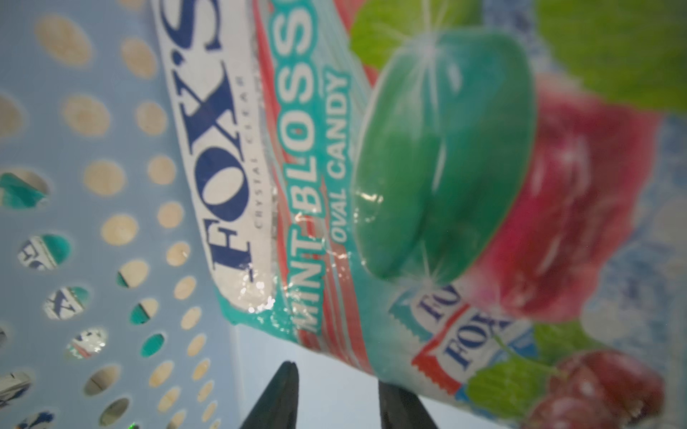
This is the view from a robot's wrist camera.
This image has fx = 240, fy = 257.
Camera-wise, the spot at pixel (224, 104) or the spot at pixel (161, 263), which is closer? the spot at pixel (224, 104)
From the camera, how far is the spot at pixel (293, 244) in cm? 6.4 cm
Compute the depth of the spot at pixel (171, 135) in camera coordinates. (Unit: cm) 7.2 cm
Find the distance between the spot at pixel (284, 377) and the camera. (Unit: cm) 8.3 cm
Where along the depth axis is the spot at pixel (432, 384), counting from the camera in cm? 6.5 cm
So how far away from us is the spot at pixel (144, 296) in this picture in cm? 7.8 cm
Distance between the spot at pixel (224, 104) and the spot at pixel (171, 135) please
(Unit: cm) 2.6 cm
